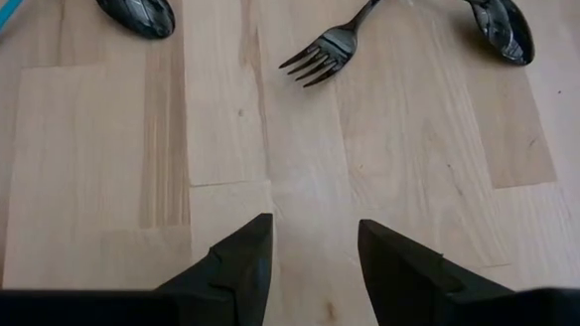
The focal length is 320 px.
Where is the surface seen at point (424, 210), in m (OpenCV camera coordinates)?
(0.081, 0.029, 0.194)

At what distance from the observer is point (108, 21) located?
0.654ft

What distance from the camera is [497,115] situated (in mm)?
216

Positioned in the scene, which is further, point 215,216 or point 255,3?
point 255,3

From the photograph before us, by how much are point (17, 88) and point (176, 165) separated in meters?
0.102

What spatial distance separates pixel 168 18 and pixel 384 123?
0.151 meters

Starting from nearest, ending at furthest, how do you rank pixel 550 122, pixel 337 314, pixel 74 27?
1. pixel 337 314
2. pixel 74 27
3. pixel 550 122

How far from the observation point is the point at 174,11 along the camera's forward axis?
8.13 inches

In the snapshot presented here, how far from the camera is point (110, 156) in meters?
0.180

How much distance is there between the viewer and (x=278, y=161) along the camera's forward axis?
0.626 feet

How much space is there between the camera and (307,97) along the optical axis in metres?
0.203

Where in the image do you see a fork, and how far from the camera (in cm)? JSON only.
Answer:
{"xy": [331, 45], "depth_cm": 20.4}

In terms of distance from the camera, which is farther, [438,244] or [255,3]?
[255,3]

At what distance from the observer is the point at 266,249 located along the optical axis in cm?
8.8

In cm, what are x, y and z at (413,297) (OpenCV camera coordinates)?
(2.6, 2.9, 6.8)

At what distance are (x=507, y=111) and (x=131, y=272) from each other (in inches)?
9.97

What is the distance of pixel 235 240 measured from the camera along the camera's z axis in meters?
0.082

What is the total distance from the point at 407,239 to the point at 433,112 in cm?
15.1
